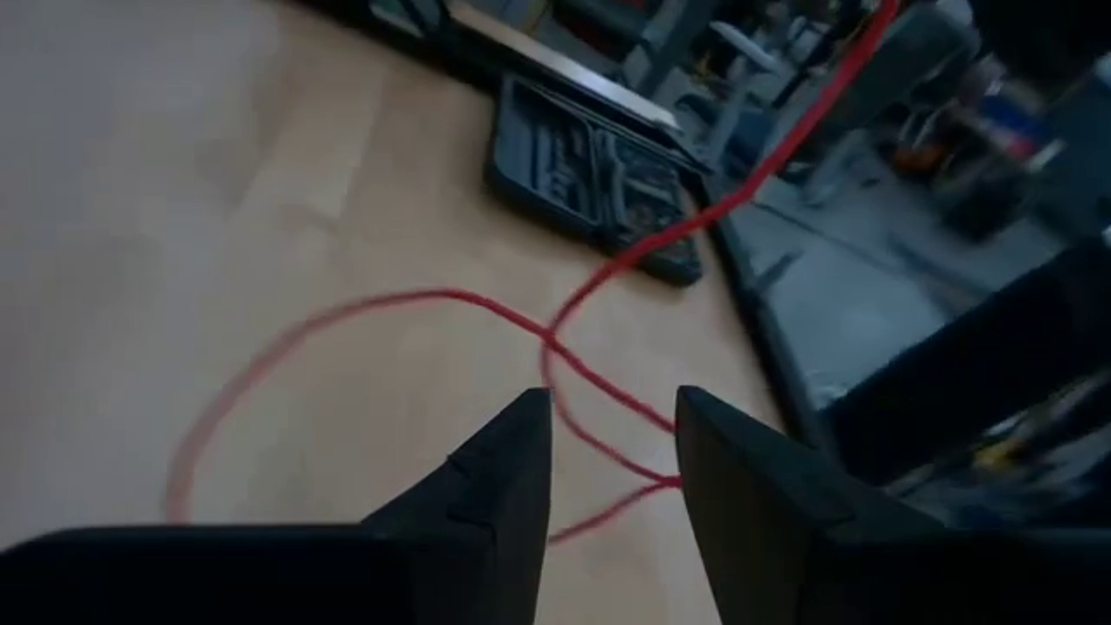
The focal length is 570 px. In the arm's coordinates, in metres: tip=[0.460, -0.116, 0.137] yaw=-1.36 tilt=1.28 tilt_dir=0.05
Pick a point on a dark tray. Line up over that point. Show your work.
Dark tray: pixel (591, 174)
Spot straight below the gripper: below the image
Error right in the image ≈ 0.067 m
Error up in the image ≈ 0.341 m
Image right, in the arm's axes = (cos(yaw), sin(yaw)) = (cos(-1.36), sin(-1.36)) = (0.209, -0.978)
Image up, in the arm's axes = (-sin(yaw), cos(yaw)) = (0.978, 0.209)
Move = error right × image right + error up × image up = 0.067 × (0.209, -0.978) + 0.341 × (0.978, 0.209) = (0.348, 0.006) m
Goal = tip + move = (0.460, -0.116) + (0.348, 0.006) = (0.808, -0.110) m
Distance to move = √(0.348² + 0.006²) = 0.348 m
Already lined up (within 0.02 m)? 0.348 ≥ 0.02, so no
